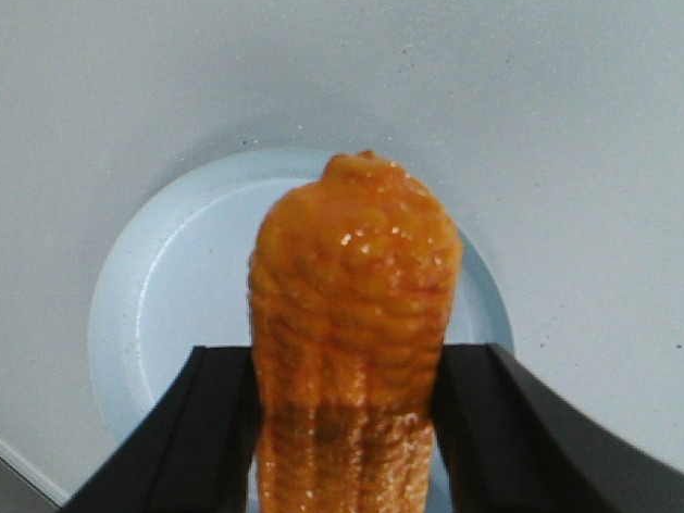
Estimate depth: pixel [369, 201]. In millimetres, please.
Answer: 97 millimetres
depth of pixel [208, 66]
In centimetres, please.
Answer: 22.7 centimetres
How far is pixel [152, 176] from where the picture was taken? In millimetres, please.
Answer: 239 millimetres
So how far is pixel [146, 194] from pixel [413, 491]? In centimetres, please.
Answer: 18.0 centimetres
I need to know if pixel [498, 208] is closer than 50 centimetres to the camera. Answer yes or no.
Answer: yes
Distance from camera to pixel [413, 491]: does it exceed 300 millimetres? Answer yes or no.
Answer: no
